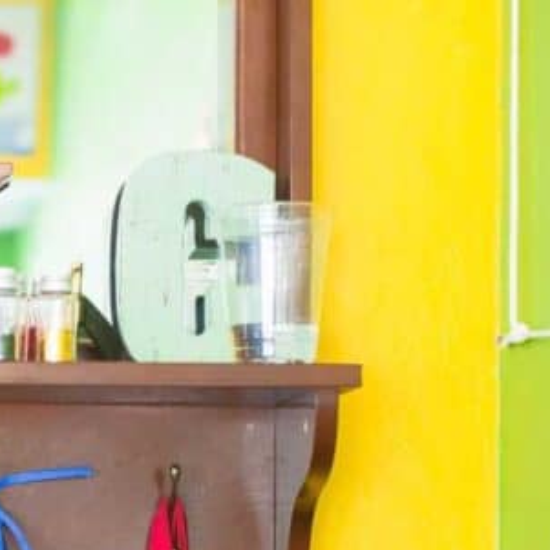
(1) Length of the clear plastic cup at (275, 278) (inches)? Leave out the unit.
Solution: 4.3
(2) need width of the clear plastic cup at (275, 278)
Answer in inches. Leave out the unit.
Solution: 2.8
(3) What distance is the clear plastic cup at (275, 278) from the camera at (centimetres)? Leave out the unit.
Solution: 165.5
